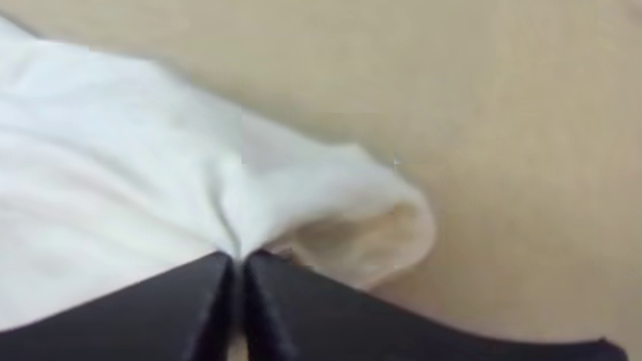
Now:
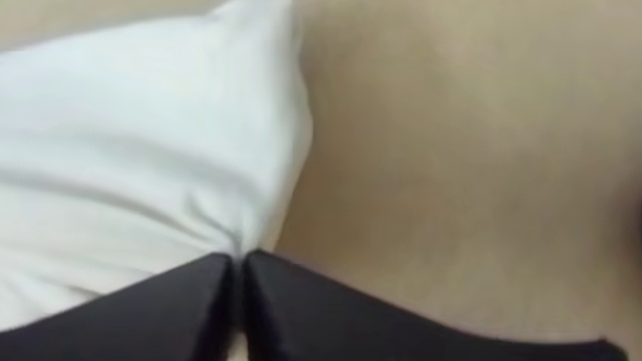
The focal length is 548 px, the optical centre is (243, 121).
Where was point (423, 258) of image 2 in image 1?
out of view
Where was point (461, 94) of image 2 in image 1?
out of view
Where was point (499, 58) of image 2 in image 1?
out of view
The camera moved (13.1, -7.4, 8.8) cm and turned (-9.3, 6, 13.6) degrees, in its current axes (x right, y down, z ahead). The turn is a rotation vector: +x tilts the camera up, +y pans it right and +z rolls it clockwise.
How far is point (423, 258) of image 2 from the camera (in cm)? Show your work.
Match in image 1: out of view, so can't triangulate
Estimated depth ≈ 16.2 cm
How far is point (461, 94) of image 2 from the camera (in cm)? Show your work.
Match in image 1: out of view, so can't triangulate
Estimated depth ≈ 17.2 cm
